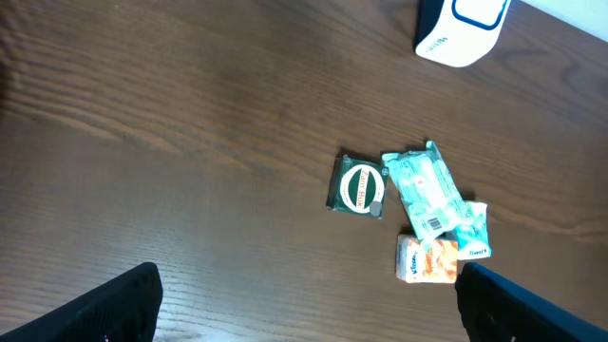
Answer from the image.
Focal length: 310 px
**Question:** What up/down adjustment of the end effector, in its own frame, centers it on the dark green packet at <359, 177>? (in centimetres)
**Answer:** 9.1 down

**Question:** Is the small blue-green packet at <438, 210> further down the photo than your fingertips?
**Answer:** no

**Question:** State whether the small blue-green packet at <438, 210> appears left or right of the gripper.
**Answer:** right

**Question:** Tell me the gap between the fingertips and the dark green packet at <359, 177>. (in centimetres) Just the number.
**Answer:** 27.1

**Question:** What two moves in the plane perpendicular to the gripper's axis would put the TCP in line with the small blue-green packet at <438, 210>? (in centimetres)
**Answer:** 16.0 to the right and 13.4 down

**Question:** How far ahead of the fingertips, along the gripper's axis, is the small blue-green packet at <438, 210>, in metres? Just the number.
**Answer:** 0.244

